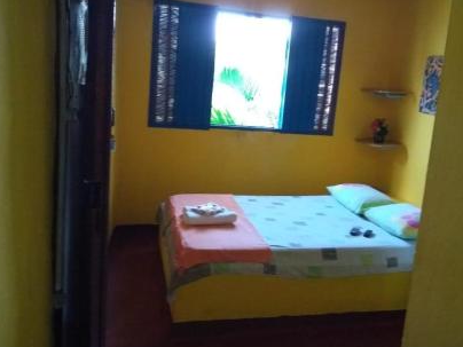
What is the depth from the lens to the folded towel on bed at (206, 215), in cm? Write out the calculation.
Edge pixels: (181, 214), (236, 214)
Actual size parallel to the image plane ≈ 37.4 cm
Apparent size = 236 - 181 = 55 px
Focal length ≈ 410 px
Distance = focal length · actual size / apparent size = 410 · 37.4 / 55 = 278.8 cm
